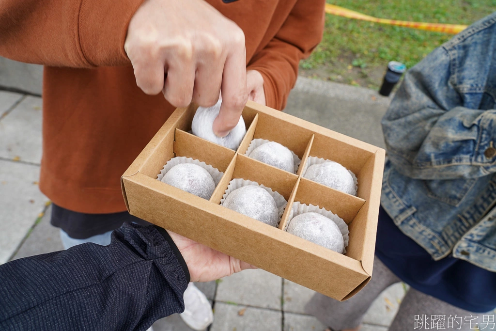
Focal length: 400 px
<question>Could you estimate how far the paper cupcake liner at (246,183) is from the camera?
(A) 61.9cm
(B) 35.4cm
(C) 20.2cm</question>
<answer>B</answer>
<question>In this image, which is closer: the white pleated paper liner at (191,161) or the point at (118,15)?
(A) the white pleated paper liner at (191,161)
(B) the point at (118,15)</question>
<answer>B</answer>
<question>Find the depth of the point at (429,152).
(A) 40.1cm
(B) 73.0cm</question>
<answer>A</answer>
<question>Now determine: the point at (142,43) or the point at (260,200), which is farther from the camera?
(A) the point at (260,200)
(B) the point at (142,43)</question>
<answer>A</answer>
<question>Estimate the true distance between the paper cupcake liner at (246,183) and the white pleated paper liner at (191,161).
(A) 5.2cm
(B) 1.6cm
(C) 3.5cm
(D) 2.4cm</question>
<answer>A</answer>
